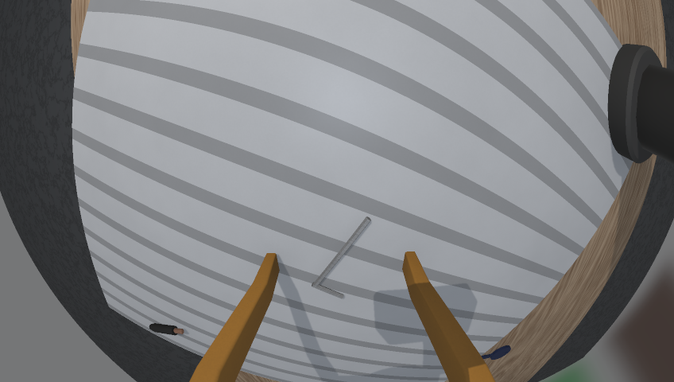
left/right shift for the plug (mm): left: 170
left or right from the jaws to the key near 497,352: right
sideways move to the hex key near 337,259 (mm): left: 2
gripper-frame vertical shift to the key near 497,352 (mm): down: 152
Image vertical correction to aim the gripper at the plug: down
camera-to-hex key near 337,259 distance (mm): 141
